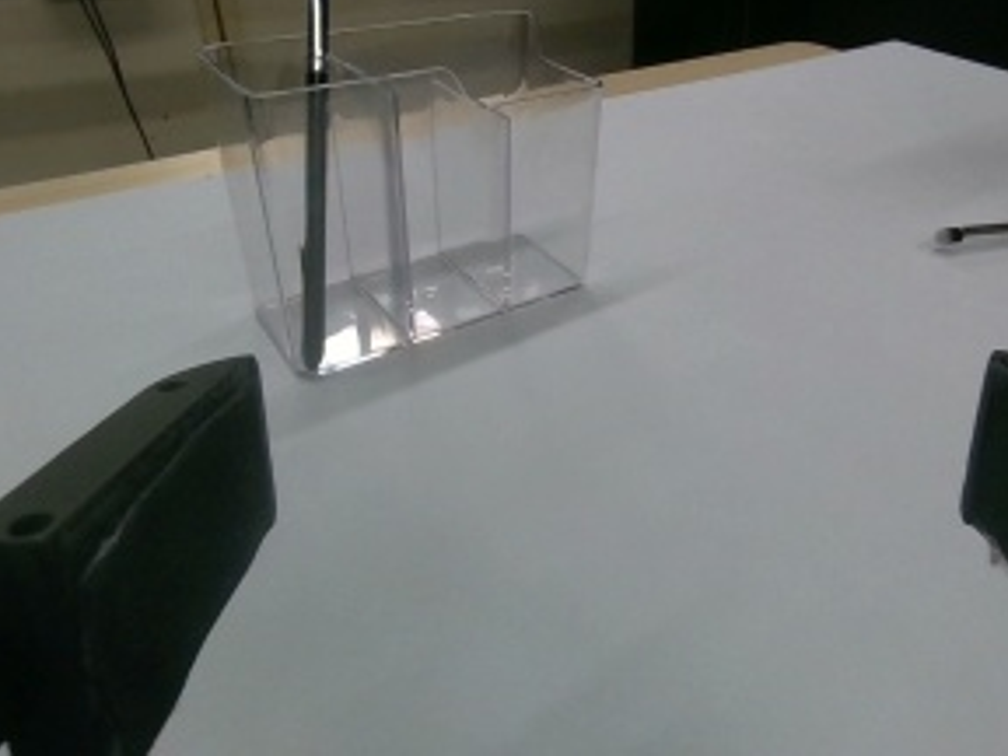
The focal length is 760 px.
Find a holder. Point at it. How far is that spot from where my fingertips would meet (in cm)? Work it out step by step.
Where the fingertips would meet: at (605, 386), depth ≈ 11.4 cm
Holder: at (460, 120), depth ≈ 24.7 cm
Forward = object depth - fingertip depth = 24.7 - 11.4 = 13.3 cm
Right of the fingertips ≈ -3.6 cm
Down from the fingertips ≈ -7.7 cm
Distance = √(forward² + right² + down²) = √(13.3² + (-3.6)² + (-7.7)²) = 15.8 cm
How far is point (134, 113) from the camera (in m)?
1.345
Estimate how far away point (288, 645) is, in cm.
18.5
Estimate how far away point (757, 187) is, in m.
0.418
